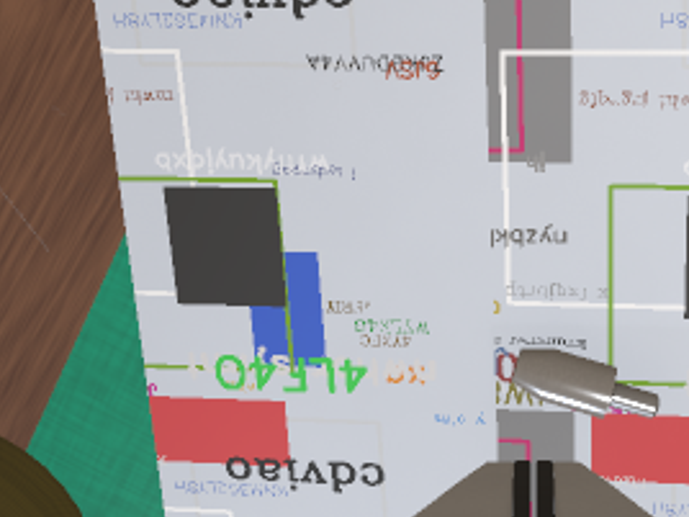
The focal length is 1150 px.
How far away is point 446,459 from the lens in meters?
0.276

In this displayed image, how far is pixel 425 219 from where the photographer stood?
25.3cm

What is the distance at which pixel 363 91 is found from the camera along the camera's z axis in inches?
9.61

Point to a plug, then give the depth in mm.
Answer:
[579, 384], 247 mm

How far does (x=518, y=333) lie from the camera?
0.258m

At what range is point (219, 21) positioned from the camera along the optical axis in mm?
246

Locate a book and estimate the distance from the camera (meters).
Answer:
(505, 186), 0.245 meters
